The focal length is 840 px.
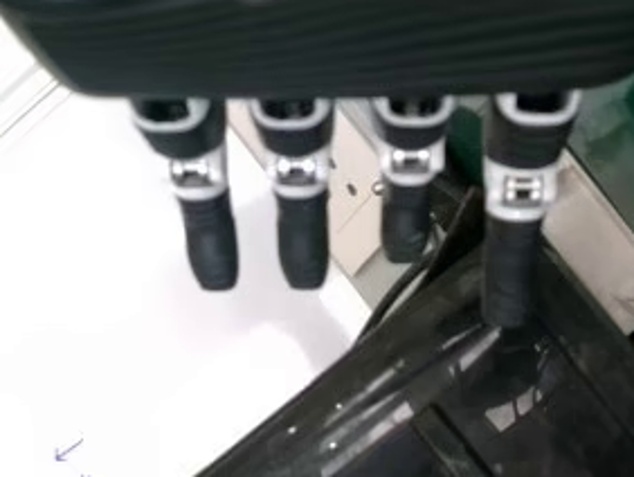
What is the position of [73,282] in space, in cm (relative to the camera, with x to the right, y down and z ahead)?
(-11.5, 2.0, 38.5)

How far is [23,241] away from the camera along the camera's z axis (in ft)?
1.281

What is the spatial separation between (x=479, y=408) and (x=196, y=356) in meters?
0.227

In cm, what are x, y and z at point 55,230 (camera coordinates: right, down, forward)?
(-12.4, -0.5, 38.8)

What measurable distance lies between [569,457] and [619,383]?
0.70 inches

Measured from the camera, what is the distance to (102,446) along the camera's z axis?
37.7 centimetres

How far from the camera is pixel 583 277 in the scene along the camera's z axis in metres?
0.200

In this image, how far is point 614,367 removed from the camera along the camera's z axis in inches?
6.26

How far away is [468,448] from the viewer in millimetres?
161

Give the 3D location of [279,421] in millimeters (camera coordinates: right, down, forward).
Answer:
(-8, 38, 171)

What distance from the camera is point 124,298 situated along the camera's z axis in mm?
380

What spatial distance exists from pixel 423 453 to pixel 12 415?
0.926ft

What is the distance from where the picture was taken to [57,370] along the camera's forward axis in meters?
0.383

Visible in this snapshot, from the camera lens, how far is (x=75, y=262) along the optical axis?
0.386 meters

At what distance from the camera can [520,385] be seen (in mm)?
162

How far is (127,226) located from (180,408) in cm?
8.7

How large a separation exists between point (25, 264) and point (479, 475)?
28.9 centimetres

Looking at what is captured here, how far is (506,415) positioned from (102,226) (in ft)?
0.873
